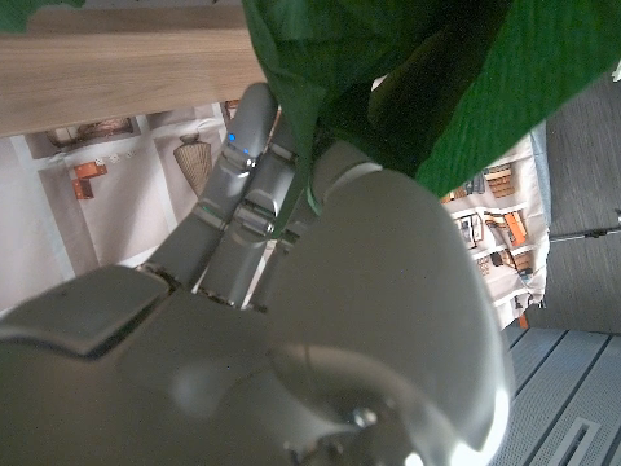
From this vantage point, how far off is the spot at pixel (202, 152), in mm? It's about 586mm away.
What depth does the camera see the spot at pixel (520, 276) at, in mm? 1044mm from the camera.
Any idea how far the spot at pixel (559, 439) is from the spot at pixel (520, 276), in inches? 31.9in
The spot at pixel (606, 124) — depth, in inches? Looks like 59.1in.
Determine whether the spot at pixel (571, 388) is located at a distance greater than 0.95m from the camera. yep
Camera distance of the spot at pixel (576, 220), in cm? The camera is 167.5cm from the spot at pixel (576, 220).
